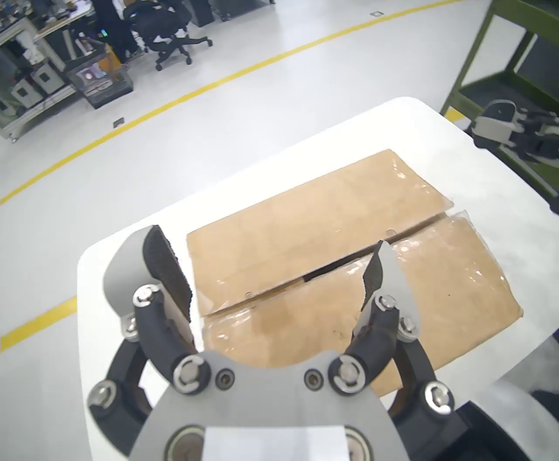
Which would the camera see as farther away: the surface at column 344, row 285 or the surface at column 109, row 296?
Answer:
The surface at column 344, row 285.
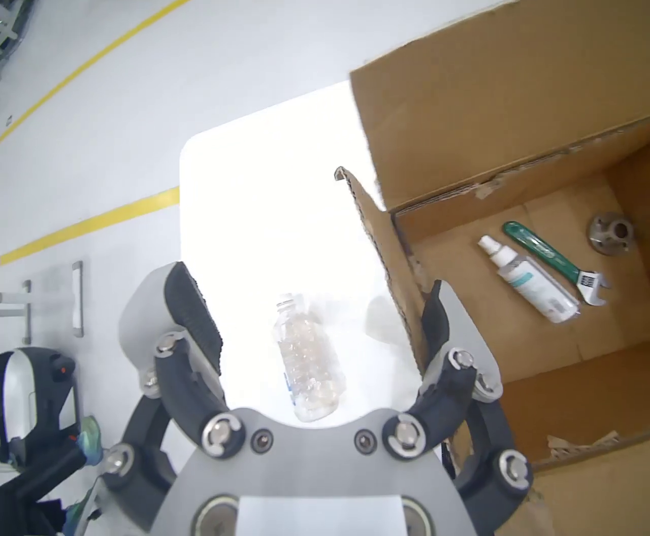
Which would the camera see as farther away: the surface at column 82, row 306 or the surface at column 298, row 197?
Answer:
The surface at column 82, row 306.
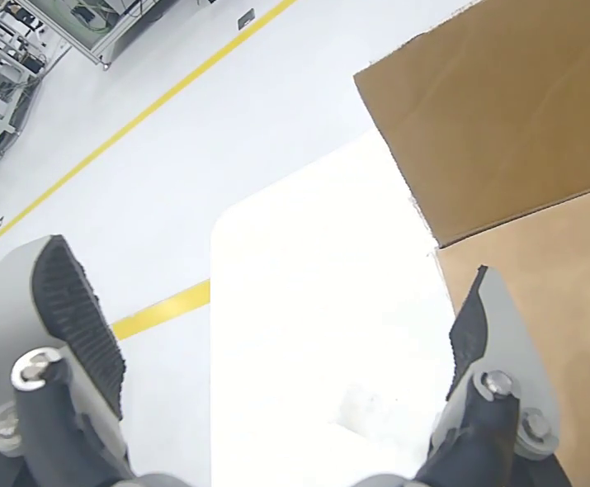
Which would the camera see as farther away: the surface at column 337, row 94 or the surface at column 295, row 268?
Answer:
The surface at column 337, row 94.
